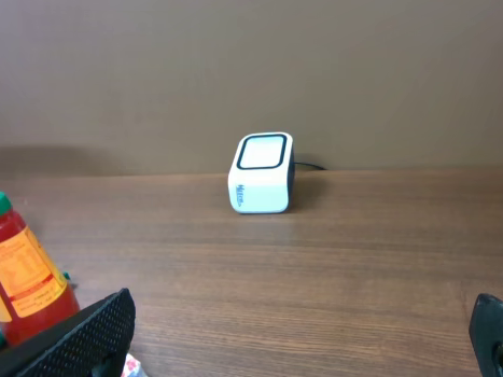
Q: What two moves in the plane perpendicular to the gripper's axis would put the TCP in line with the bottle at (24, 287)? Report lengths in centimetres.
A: Left 24.2 centimetres, then down 13.6 centimetres.
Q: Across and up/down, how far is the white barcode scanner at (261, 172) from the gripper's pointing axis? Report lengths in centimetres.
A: Left 6.3 centimetres, then down 12.9 centimetres.
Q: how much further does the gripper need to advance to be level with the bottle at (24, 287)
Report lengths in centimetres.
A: 16.1 centimetres.
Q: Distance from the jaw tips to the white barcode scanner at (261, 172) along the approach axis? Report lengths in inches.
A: 15.6 inches.
